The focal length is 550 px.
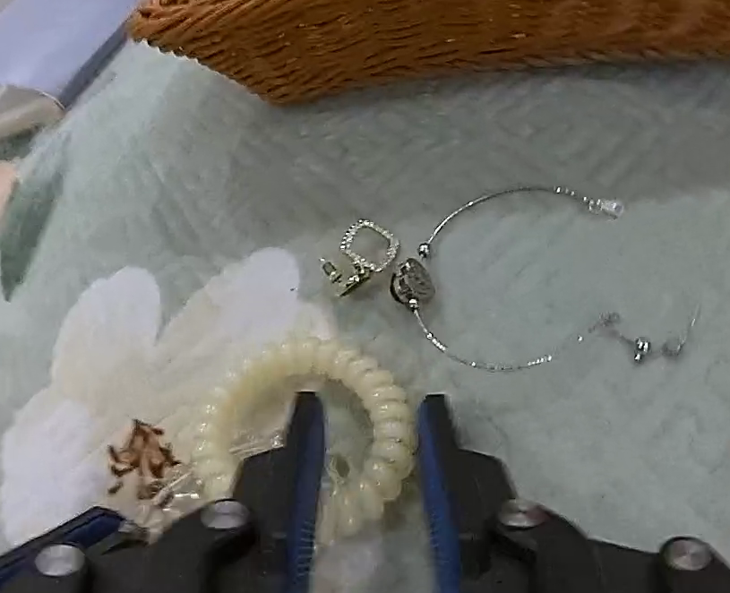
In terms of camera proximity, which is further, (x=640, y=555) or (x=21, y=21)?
(x=21, y=21)

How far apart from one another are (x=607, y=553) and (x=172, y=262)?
0.164 meters

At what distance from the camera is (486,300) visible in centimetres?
13.6

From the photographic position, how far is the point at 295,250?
0.557ft

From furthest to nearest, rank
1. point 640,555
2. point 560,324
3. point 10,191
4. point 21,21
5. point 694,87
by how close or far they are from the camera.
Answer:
point 21,21 → point 10,191 → point 694,87 → point 560,324 → point 640,555

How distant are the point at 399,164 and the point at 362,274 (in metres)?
0.044

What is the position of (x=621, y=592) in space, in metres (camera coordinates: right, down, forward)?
(0.037, 0.043, 0.065)

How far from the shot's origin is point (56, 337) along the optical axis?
18.8 centimetres

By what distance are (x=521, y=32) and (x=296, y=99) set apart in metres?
0.093

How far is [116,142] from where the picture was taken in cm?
26.0

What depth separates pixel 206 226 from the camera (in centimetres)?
19.2

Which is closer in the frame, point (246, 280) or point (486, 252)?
point (486, 252)

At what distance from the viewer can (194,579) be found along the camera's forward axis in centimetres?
6.6

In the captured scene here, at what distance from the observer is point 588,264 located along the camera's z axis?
5.19 inches

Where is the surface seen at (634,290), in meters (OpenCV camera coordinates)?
(0.066, -0.001, 0.123)

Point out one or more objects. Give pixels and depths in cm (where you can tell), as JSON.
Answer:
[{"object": "dark charm", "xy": [414, 284], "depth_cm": 14.3}, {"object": "spiral band", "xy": [266, 382]}, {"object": "wicker basket", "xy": [508, 15], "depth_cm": 15.6}, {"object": "grey-blue book", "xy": [51, 33], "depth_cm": 35.7}]

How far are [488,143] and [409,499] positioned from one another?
11.0 centimetres

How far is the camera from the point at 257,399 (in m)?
0.138
